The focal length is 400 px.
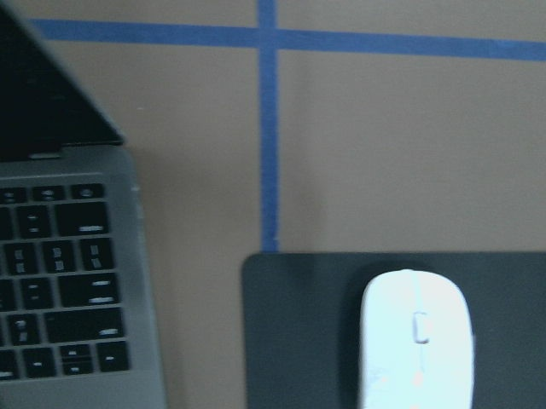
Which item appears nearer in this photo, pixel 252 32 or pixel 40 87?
pixel 40 87

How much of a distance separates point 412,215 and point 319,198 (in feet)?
0.168

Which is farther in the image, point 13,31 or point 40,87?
point 40,87

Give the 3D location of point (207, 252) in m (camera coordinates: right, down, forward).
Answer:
(-0.035, 0.025, 0.213)

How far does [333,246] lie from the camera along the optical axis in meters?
0.214

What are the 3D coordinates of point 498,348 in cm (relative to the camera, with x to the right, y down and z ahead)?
(12.8, 8.1, 22.4)

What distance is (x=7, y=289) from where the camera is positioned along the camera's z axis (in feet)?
0.661

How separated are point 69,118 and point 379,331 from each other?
0.174 m

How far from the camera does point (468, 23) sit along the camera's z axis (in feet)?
0.661

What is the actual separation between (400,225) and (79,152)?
0.170 m

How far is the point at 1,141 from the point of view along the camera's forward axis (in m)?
0.175

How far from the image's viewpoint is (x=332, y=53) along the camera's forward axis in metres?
0.201

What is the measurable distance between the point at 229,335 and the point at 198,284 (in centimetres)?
3.3

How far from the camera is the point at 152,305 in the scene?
8.29 inches

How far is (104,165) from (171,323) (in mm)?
91

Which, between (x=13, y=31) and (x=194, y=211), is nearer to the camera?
(x=13, y=31)

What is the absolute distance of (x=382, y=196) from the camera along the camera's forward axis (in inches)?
8.34

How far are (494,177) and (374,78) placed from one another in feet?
0.276

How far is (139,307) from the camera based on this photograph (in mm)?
208

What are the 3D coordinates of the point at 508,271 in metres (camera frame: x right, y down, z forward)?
(0.131, 0.036, 0.219)

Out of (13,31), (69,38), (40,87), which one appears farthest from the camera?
(69,38)

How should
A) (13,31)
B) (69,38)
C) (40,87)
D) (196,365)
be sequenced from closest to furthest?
(13,31)
(40,87)
(69,38)
(196,365)

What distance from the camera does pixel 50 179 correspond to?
0.197 metres
